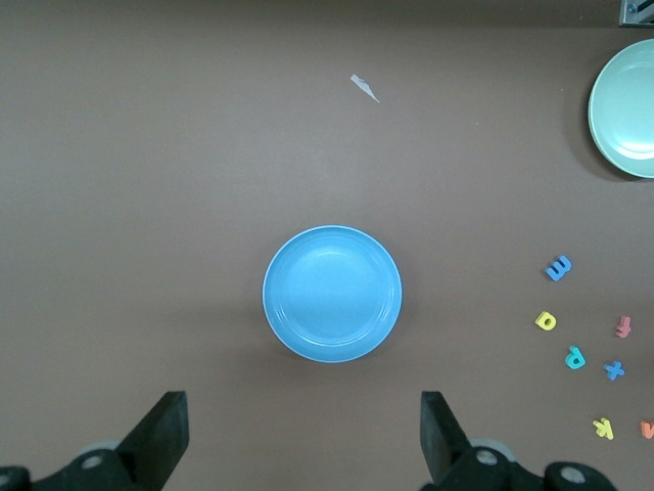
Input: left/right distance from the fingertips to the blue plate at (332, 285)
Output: 13 mm to the right
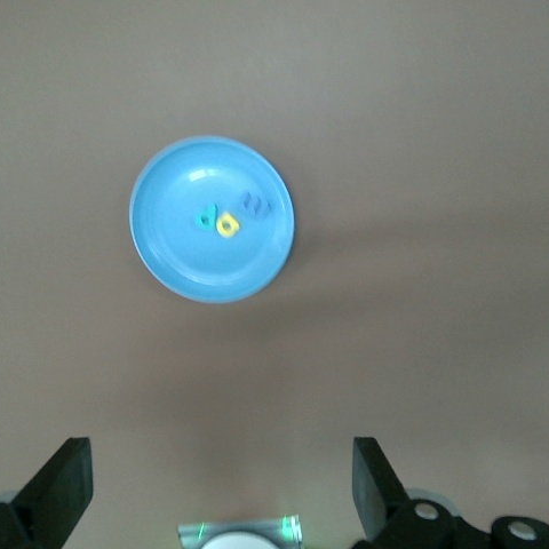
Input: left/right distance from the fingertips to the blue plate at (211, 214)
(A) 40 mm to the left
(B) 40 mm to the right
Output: (A) 40 mm to the left
